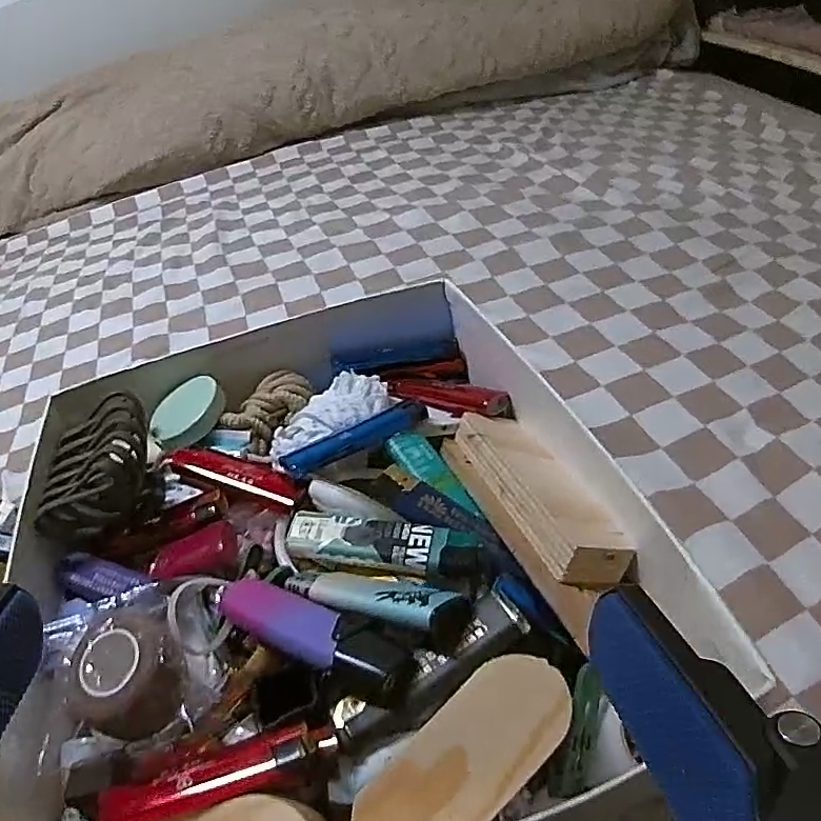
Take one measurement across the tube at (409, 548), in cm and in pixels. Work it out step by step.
Physical size ≈ 8.6 cm
Edge pixels: (281, 536), (484, 555)
Apparent size = √((484 - 281)² + (555 - 536)²) = 204 px
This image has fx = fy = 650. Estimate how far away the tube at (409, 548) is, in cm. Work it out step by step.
Depth = focal length × physical size / apparent size = 650 × 8.6 / 204 = 27.4 cm
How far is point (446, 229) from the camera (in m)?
0.693
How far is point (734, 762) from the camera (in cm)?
5.8
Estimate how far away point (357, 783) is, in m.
0.203
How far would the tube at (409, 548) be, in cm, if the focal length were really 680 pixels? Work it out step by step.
Depth = focal length × physical size / apparent size = 680 × 8.6 / 204 = 28.7 cm
